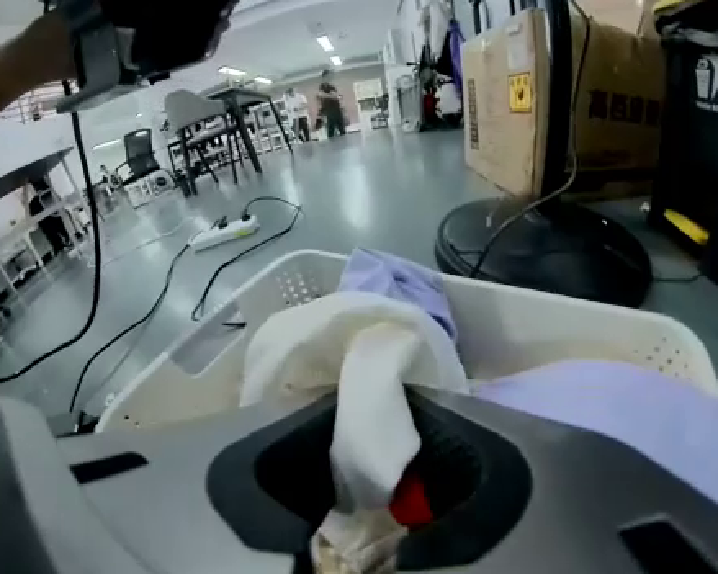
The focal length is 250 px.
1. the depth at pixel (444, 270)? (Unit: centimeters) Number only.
41.2
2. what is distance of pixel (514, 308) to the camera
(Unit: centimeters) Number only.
16.7
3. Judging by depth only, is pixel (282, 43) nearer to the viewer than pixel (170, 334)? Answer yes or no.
no
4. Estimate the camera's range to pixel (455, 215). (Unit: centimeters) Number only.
48.8
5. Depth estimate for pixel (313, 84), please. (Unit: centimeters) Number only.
407.7
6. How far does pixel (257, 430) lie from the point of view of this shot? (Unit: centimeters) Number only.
7.0
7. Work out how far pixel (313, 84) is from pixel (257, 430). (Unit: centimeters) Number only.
584.4
